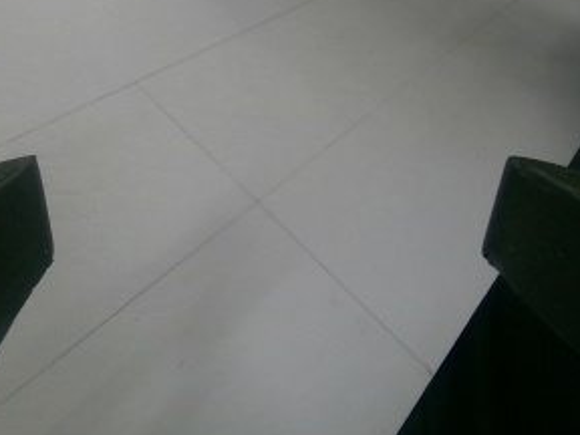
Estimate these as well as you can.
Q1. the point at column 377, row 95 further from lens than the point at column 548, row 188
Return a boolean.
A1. true

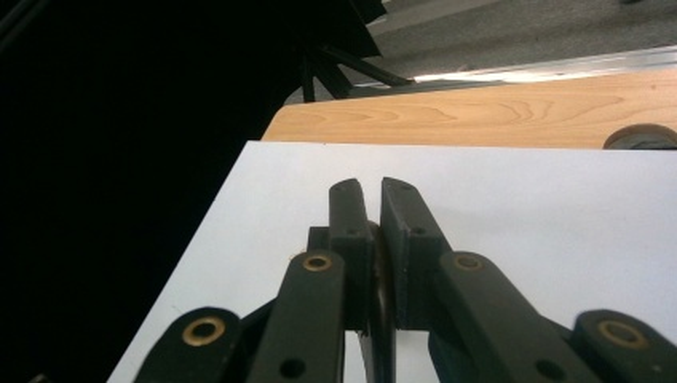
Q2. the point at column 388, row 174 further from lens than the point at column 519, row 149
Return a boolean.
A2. true

